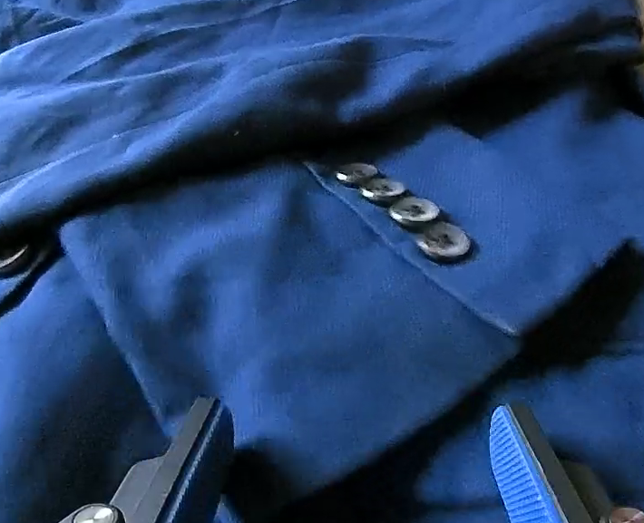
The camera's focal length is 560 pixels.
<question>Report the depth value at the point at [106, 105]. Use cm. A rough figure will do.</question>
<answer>21 centimetres</answer>
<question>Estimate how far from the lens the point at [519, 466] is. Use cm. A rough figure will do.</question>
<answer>9 centimetres</answer>
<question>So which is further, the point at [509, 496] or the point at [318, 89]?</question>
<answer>the point at [318, 89]</answer>
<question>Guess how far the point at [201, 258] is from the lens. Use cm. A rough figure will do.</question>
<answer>16 centimetres</answer>
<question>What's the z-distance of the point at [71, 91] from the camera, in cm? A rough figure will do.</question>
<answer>22 centimetres</answer>
